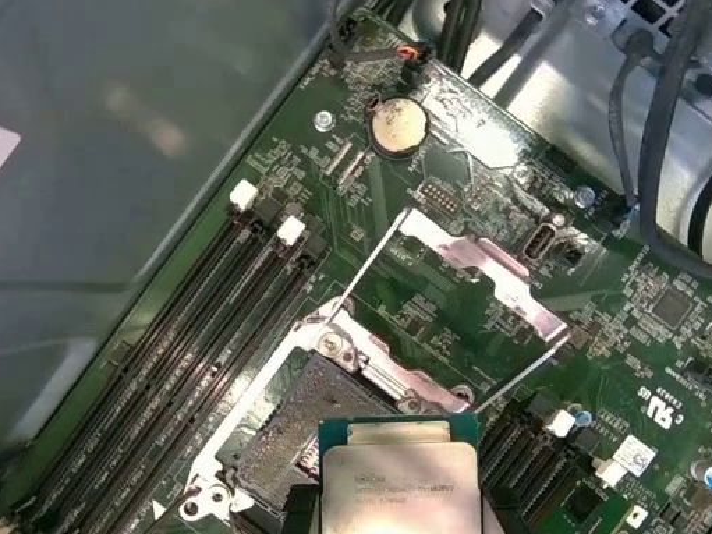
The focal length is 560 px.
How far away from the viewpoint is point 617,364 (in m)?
0.203

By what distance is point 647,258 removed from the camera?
204 millimetres

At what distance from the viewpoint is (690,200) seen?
0.713 feet

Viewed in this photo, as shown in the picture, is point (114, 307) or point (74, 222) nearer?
point (74, 222)

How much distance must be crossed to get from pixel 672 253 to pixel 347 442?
13.4 cm

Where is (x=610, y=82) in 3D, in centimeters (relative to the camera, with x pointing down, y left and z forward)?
(-7.3, -10.2, 22.0)

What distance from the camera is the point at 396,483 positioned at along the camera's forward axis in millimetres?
147

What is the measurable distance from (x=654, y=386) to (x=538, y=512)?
2.53 inches

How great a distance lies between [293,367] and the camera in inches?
8.01

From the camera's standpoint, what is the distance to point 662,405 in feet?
0.661

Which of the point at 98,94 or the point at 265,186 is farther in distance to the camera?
the point at 265,186

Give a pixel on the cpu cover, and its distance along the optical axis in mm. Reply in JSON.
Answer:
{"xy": [482, 269], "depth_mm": 203}

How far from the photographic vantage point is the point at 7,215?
118 millimetres

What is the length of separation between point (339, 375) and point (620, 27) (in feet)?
0.576

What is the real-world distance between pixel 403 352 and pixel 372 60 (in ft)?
0.358

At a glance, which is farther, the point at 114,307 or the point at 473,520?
the point at 114,307

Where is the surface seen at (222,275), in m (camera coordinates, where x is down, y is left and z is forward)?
(0.003, 0.049, 0.204)

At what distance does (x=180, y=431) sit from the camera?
202mm
